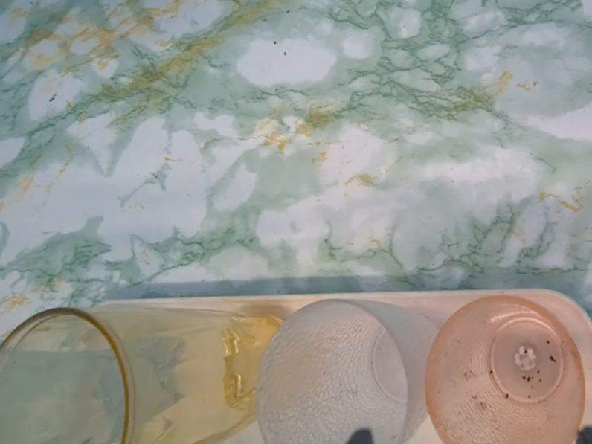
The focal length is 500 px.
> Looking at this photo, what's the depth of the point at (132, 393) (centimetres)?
In camera coordinates, the point at (132, 393) has a depth of 24.4 centimeters.
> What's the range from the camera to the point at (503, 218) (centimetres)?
Relative to the camera, the point at (503, 218) sits at a depth of 29.8 centimeters.
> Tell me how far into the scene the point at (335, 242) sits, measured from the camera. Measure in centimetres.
Relative to the camera, the point at (335, 242) sits at a depth of 36.2 centimeters.
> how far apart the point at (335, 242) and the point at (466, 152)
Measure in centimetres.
The direct distance between the point at (335, 242) and the point at (466, 152) works out to 11.0 centimeters.
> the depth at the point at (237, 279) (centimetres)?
The point at (237, 279) appears at a camera distance of 40.3 centimeters.
